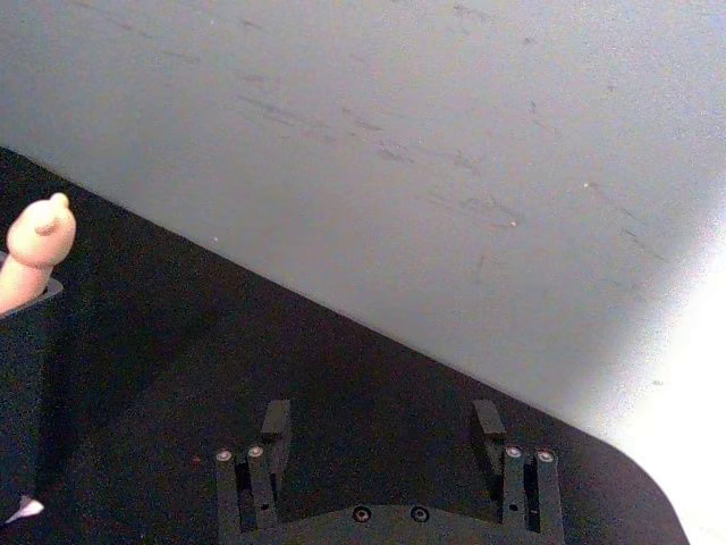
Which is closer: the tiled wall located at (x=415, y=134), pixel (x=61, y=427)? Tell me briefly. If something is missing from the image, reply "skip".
skip

Do you see a grey wall anywhere?
yes

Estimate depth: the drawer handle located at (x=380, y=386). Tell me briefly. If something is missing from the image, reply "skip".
skip

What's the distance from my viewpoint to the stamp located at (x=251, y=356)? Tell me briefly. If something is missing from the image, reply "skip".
skip

